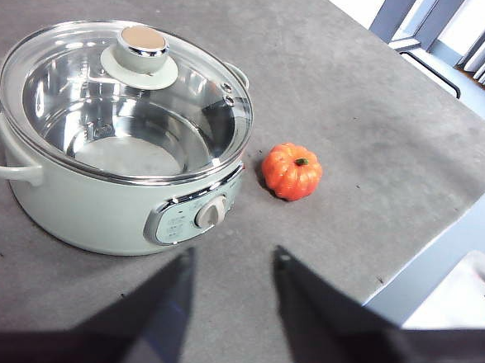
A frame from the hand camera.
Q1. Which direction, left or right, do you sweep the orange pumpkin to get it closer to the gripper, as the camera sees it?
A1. left

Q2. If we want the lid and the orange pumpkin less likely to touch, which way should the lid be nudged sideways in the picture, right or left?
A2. left

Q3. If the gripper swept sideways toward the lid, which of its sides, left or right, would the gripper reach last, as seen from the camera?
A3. left

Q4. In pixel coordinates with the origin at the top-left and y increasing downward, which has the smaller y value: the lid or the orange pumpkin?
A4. the lid

